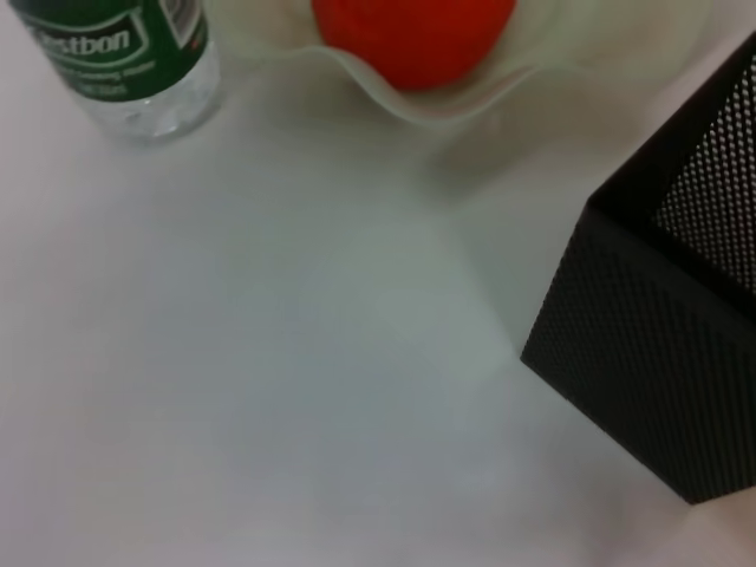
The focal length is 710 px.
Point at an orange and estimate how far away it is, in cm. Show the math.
Position in the image: (414, 36)
Edges: (328, 46), (493, 46)
Size in pixels = 493 - 328 = 165 px
Real size ≈ 6.4 cm
Depth = focal length * real size / size in pixels = 710 * 6.4 / 165 = 27.5 cm
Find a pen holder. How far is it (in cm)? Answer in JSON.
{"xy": [663, 341], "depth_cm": 17.1}
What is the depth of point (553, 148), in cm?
28.5
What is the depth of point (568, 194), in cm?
27.7
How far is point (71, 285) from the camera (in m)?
0.270
